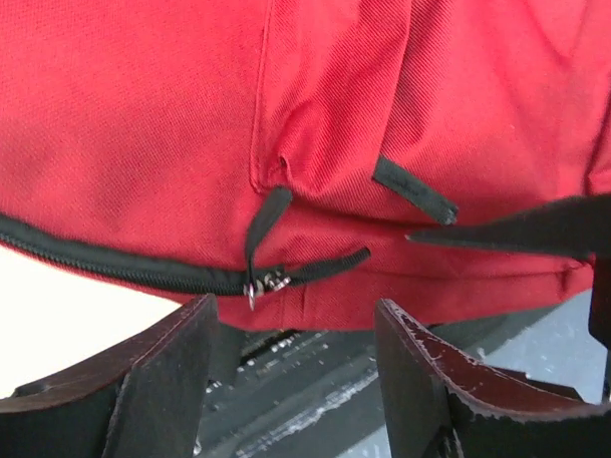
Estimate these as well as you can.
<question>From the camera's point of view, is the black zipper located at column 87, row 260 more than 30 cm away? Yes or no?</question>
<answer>no</answer>
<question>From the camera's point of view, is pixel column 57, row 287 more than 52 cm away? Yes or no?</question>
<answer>no</answer>
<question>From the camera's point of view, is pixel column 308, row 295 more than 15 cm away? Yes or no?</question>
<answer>yes</answer>
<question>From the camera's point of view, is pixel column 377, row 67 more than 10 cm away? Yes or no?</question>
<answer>yes</answer>
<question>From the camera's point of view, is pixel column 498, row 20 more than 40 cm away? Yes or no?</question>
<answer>no</answer>
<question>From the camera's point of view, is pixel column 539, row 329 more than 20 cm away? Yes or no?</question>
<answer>yes</answer>
